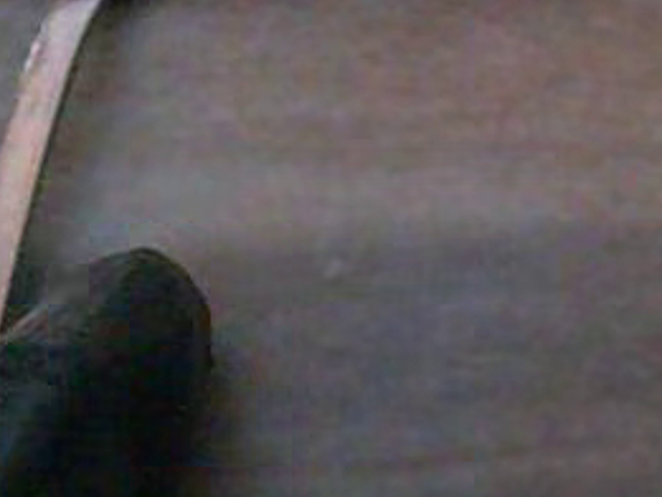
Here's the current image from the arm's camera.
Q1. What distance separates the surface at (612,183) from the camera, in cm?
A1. 10.5 centimetres.

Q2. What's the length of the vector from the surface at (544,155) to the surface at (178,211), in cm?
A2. 4.0 centimetres.

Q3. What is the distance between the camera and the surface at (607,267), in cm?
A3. 10.0 centimetres.

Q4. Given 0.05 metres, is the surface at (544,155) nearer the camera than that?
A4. No.

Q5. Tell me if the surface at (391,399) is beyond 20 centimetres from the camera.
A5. No.

